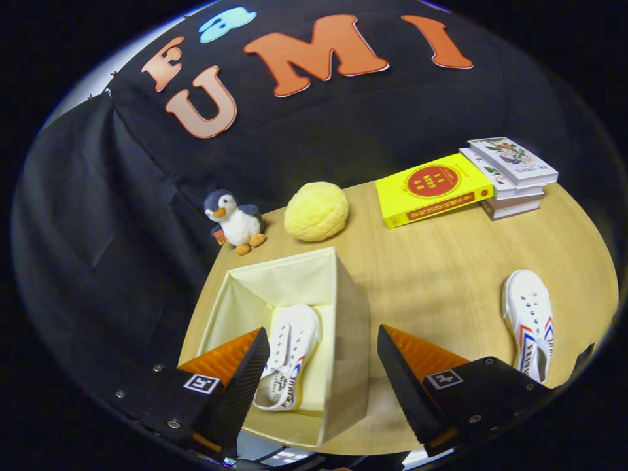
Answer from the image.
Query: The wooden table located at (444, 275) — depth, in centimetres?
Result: 32.2 centimetres.
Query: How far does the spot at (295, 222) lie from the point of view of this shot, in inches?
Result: 19.0 inches.
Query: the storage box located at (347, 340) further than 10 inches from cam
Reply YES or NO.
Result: NO.
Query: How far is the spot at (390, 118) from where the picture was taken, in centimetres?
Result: 54.1 centimetres.
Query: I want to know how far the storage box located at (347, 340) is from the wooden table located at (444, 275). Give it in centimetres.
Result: 23.6 centimetres.
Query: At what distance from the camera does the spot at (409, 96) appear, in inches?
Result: 18.3 inches.
